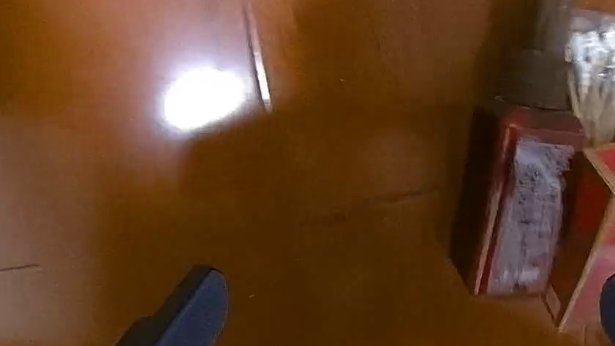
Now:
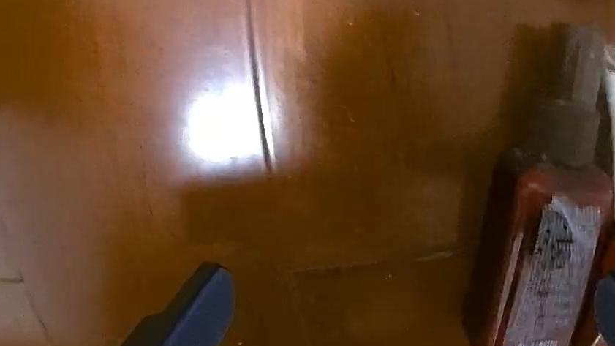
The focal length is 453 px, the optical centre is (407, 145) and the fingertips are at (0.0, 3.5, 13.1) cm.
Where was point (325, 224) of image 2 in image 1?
[320, 177]
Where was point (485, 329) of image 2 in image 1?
[473, 265]
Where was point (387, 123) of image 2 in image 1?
[374, 82]
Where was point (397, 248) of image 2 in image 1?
[388, 191]
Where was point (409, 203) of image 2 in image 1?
[397, 149]
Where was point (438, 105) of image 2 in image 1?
[418, 61]
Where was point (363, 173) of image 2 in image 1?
[355, 128]
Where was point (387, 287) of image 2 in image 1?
[381, 229]
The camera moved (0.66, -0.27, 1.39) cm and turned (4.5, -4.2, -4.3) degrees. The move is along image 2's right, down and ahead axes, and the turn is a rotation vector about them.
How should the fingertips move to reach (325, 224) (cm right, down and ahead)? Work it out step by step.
Same point in image 1: (320, 177)
Lens distortion: small
Without the rotation = (320, 177) rotated by (-4.5, 4.2, 4.3) degrees = (350, 207)
Disparity in x = 350 - 325 = 25 px
Pixels from centre = 350 - 407 = -57 px
Depth = (focal length * move right - pixels from centre * move ahead) / disparity = (453 * 0.66 - (-57) * 1.39) / 25 = (298.98 - (-79.23)) / 25 = 378.21 / 25 = 15.1 cm
Right of the camera = (x - centre x) * depth / focal length = (325 - 407) * 15.1 / 453 = -2.7 cm
Down from the camera = (y - centre y) * depth / focal length = (224 - 145) * 15.1 / 453 = 2.6 cm
From the fingertips = (right, down, depth) - fingertips = (-2.7, 2.6, 15.1) - (0.0, 3.5, 13.1) = (-2.7, -0.9, 2.0) cm
Between the fingers? no
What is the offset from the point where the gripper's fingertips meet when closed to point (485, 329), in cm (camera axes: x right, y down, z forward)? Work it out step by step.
Same point in image 1: (473, 265)
Lens distortion: too large to triangulate
Estimated depth ≈ 13.7 cm
Right of the camera ≈ 2.5 cm
Down from the camera ≈ 6.0 cm
From the fingertips = (right, down, depth) - fingertips = (2.5, 6.0, 13.7) - (0.0, 3.5, 13.1) = (2.5, 2.5, 0.6) cm
Between the fingers? no
